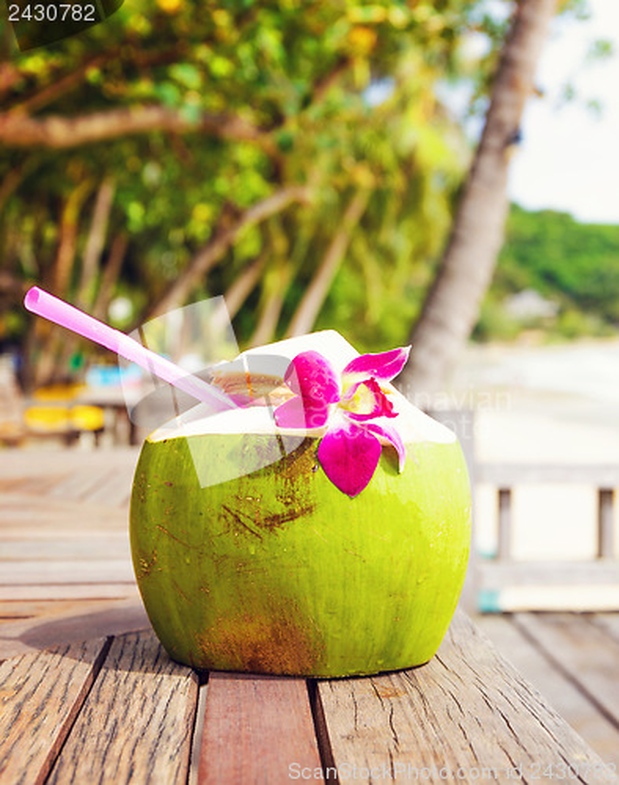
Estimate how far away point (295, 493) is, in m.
0.52
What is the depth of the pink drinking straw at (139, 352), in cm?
52.5
